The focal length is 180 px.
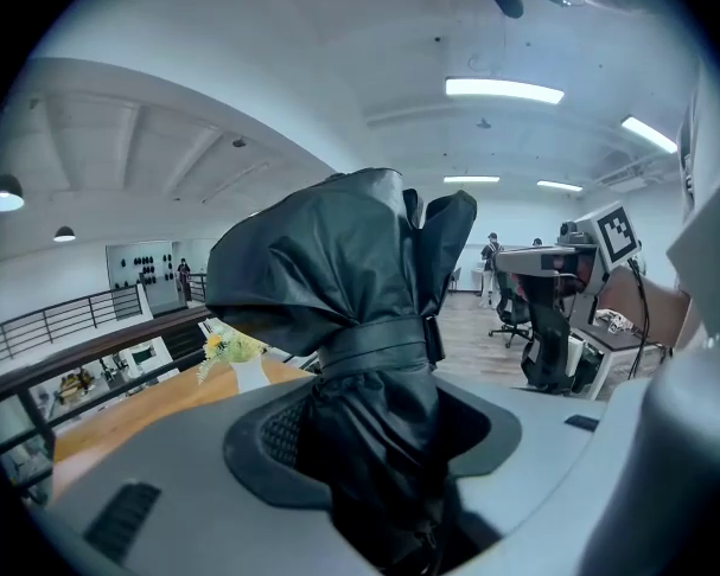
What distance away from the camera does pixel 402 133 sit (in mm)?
2709

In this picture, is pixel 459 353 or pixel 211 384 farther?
pixel 459 353

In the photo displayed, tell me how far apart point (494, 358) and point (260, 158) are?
18.038 ft

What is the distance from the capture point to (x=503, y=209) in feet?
12.724

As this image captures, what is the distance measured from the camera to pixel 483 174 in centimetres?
341.8

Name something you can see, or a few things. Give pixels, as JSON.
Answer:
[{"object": "umbrella", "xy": [355, 296]}]

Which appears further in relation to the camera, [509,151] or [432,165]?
[432,165]

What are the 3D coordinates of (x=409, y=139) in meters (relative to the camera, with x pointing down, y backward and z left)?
(-2.978, -2.880, -0.958)

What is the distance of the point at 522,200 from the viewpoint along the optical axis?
3576mm

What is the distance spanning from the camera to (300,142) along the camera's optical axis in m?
1.229

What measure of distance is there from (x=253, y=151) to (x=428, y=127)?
11.374 feet

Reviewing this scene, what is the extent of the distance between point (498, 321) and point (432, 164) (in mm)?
3837

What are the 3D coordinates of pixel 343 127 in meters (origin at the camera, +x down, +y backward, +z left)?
(-1.982, -1.769, 0.225)

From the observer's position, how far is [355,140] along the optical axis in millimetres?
2085

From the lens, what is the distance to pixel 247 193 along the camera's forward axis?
474.3cm

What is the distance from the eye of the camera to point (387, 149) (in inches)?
129.32

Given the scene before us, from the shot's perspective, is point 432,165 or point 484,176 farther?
point 432,165

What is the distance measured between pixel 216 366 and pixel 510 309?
291.7 cm
